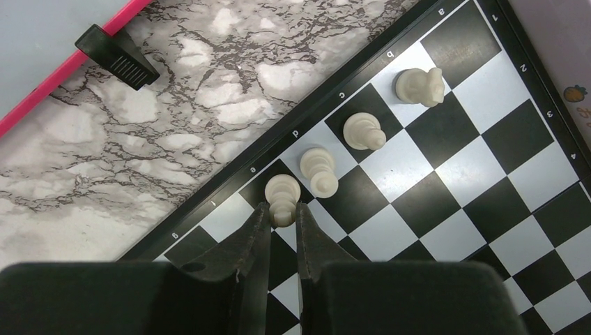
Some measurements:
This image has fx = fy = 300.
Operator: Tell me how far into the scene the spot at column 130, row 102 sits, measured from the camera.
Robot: 17.4 cm
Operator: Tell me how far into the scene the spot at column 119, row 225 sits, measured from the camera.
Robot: 19.6 cm
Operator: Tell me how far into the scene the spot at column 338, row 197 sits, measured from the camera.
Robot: 17.7 cm
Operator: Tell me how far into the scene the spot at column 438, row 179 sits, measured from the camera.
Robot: 17.5 cm
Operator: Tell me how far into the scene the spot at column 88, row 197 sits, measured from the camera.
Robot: 19.0 cm
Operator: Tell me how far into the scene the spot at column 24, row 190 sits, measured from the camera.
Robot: 18.7 cm
